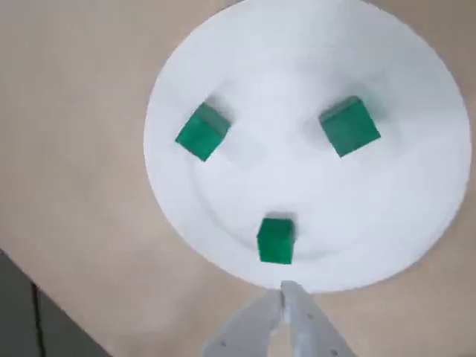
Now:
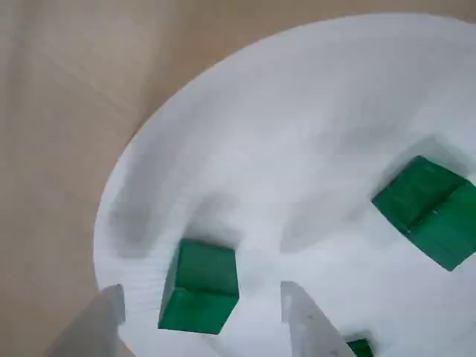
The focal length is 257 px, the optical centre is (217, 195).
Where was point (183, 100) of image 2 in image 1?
[212, 22]
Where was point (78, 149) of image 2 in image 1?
[147, 34]
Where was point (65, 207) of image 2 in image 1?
[125, 69]
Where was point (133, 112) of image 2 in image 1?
[184, 22]
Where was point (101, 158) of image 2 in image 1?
[157, 44]
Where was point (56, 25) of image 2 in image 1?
out of view
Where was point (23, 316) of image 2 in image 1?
[69, 139]
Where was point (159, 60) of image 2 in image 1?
out of view
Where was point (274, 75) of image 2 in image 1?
[264, 25]
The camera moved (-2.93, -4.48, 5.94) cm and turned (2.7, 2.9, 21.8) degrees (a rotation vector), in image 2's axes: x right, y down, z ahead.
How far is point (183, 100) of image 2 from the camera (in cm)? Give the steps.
In image 1: (212, 22)
Lens distortion: small
With the camera's turn undone = (212, 22) rotated by (-2.7, -2.9, -21.8) degrees = (139, 54)
Shift in y = 54 - 100 = -46 px
Pixels from centre = 54 - 195 = -141 px
Depth = (focal length · move down - pixels from centre · move ahead) / shift = (257 · (-4.48) - (-141) · 5.94) / (-46) = (-1151.36 - (-837.54)) / (-46) = -313.82 / (-46) = 6.8 cm
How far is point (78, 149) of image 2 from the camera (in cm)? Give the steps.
In image 1: (147, 34)
Lens distortion: small
With the camera's turn undone = (147, 34) rotated by (-2.7, -2.9, -21.8) degrees = (82, 86)
Shift in y = 86 - 149 = -63 px
Pixels from centre = 86 - 195 = -109 px
Depth = (focal length · move down - pixels from centre · move ahead) / shift = (257 · (-4.48) - (-109) · 5.94) / (-63) = (-1151.36 - (-647.46)) / (-63) = -503.9 / (-63) = 8.0 cm
